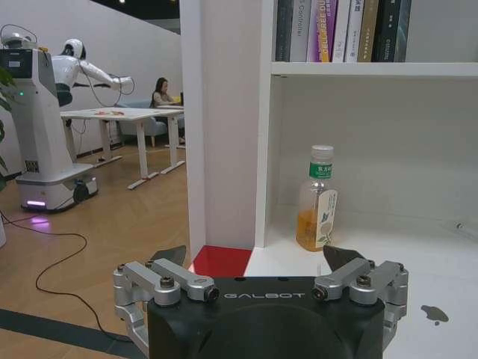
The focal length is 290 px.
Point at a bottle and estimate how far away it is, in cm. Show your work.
Location: (317, 200)
Opposite edges: (313, 251), (323, 145)
Apparent size = √((323 - 313)² + (251 - 145)²) = 106 px
Physical size ≈ 20.4 cm
Distance = focal length · physical size / apparent size = 290 · 20.4 / 106 = 55.8 cm
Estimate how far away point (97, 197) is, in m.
2.821
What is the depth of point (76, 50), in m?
2.668
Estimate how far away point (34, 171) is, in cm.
237.7
